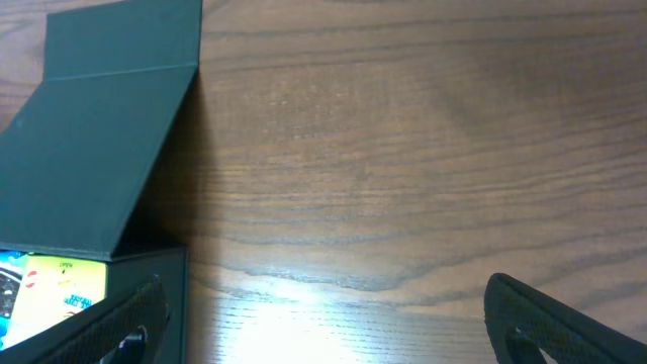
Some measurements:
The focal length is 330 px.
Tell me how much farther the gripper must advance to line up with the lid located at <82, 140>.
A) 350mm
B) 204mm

B) 204mm

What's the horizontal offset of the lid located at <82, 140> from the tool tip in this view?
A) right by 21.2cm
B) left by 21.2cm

B) left by 21.2cm

